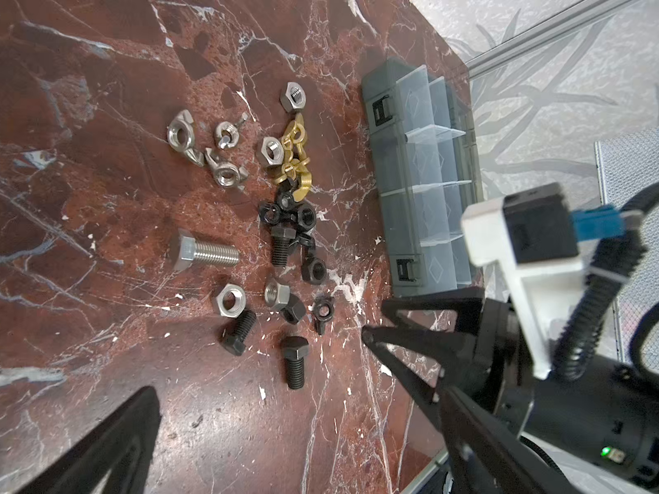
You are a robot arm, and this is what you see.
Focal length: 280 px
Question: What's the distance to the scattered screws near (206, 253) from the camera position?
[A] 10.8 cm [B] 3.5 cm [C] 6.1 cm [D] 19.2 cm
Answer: D

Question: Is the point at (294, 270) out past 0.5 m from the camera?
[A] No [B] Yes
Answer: A

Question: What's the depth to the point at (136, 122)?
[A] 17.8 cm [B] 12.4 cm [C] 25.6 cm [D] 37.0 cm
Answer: A

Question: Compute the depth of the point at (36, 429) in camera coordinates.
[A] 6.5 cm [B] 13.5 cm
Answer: B

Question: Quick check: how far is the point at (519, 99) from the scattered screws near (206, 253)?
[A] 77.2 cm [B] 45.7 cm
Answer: A

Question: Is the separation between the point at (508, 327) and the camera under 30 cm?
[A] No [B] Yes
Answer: B

